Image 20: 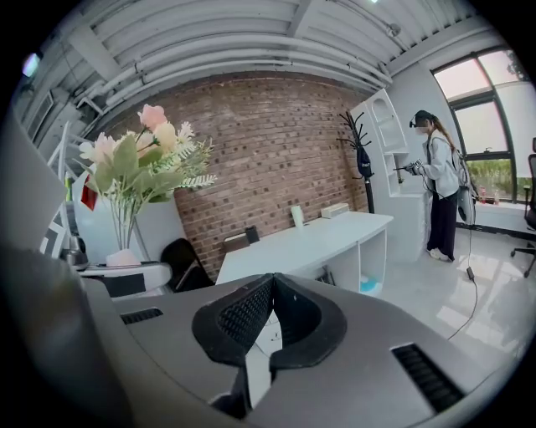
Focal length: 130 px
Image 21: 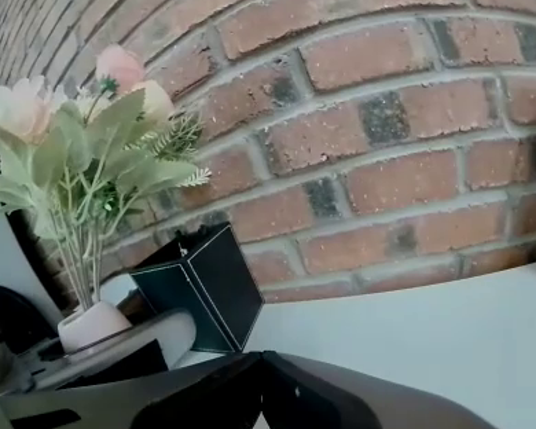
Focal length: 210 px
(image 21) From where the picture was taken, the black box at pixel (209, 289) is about 171 millimeters away.
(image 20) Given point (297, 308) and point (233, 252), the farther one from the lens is point (233, 252).
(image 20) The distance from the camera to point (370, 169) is 1045 millimeters.
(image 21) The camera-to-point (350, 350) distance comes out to 149 millimeters.
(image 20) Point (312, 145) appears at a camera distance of 1185 millimeters.
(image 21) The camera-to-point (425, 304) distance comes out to 163 millimeters.
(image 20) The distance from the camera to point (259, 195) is 1109 millimeters.
